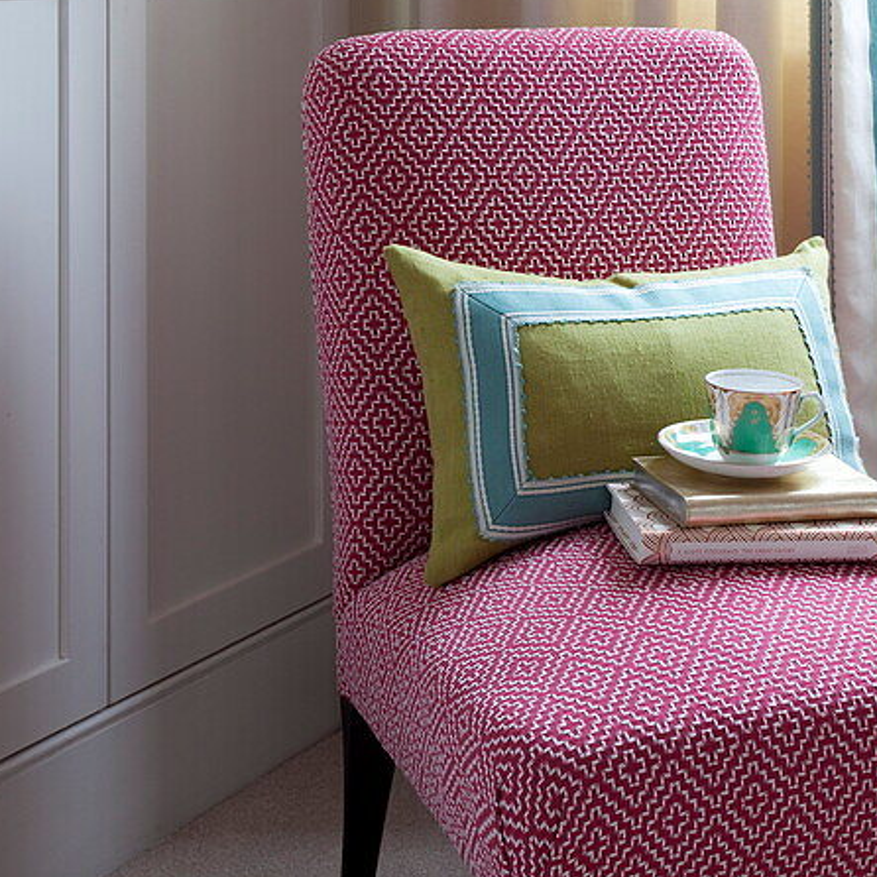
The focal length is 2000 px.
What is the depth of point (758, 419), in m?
1.72
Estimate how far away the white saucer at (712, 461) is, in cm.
172.6
